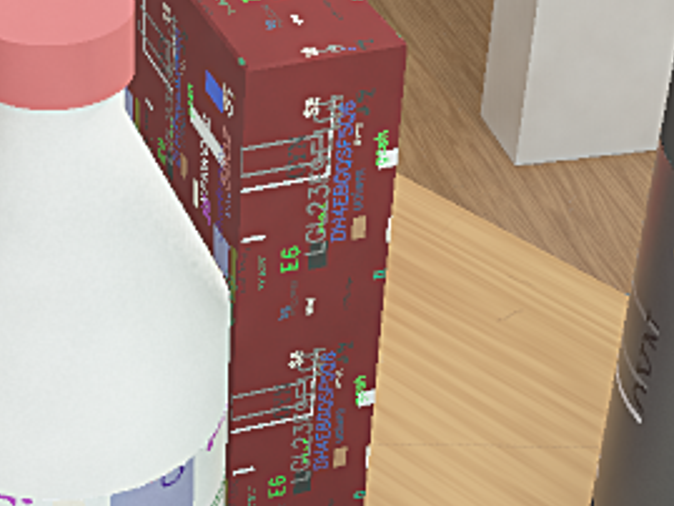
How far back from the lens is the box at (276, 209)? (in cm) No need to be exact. 41 cm
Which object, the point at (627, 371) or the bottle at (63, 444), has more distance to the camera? The point at (627, 371)
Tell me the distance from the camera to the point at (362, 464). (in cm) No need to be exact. 47 cm
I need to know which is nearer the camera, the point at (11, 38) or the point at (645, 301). The point at (11, 38)
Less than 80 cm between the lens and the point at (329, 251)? Yep
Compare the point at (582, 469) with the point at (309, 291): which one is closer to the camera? The point at (309, 291)
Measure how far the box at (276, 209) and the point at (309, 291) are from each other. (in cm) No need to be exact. 3 cm
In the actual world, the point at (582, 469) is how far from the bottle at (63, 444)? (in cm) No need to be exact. 26 cm
